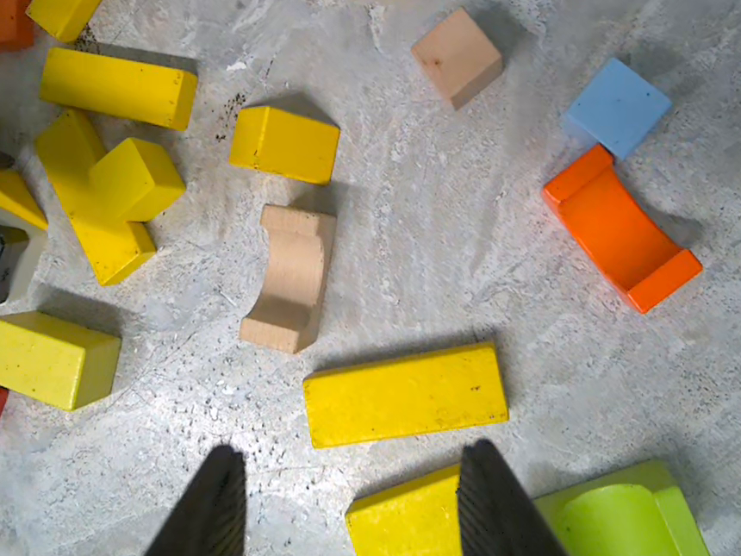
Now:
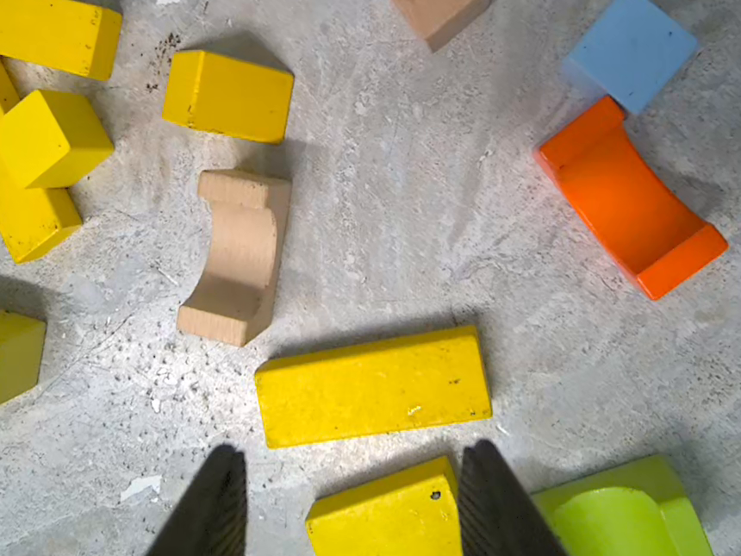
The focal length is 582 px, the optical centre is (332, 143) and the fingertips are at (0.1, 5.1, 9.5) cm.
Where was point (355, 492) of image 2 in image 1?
[389, 492]
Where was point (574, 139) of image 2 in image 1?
[572, 179]
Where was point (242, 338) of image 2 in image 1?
[294, 346]
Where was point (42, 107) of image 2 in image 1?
[132, 151]
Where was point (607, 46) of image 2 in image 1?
[596, 103]
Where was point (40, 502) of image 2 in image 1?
[106, 503]
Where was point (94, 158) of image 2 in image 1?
[170, 196]
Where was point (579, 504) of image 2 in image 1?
[585, 501]
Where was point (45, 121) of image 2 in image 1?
[134, 163]
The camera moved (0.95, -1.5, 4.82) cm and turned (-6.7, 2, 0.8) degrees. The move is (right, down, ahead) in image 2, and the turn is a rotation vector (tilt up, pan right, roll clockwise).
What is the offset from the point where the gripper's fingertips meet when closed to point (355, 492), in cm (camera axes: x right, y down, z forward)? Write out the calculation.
Match in image 1: (389, 492)
Lens distortion: small
Without the rotation = (389, 492) rotated by (6.7, -2, -0.8) degrees = (370, 404)
Disparity in y = 404 - 492 = -88 px
Pixels from centre = 404 - 143 = 261 px
Depth = (focal length · move down - pixels from centre · move ahead) / disparity = (582 · (-1.5) - 261 · 4.82) / (-88) = (-873 - 1258.02) / (-88) = -2131.02 / (-88) = 24.2 cm
Right of the camera ≈ 0.9 cm
Down from the camera ≈ 13.6 cm
Offset = (right, down, depth) - fingertips = (0.9, 13.6, 24.2) - (0.1, 5.1, 9.5) = (0.8, 8.5, 14.7) cm
Between the fingers? no
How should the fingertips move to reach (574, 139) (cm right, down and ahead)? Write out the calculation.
Match in image 1: (572, 179)
Lens distortion: small, but non-square pixels can throw off triangulation
Estimated depth ≈ 19.9 cm
Right of the camera = (x - centre x) · depth / focal length = (574 - 332) · 19.9 / 582 = 8.3 cm
Down from the camera = (y - centre y) · depth / focal length = (139 - 143) · 19.9 / 582 = -0.1 cm
Offset = (right, down, depth) - fingertips = (8.3, -0.1, 19.9) - (0.1, 5.1, 9.5) = (8.2, -5.2, 10.4) cm
Between the fingers? no
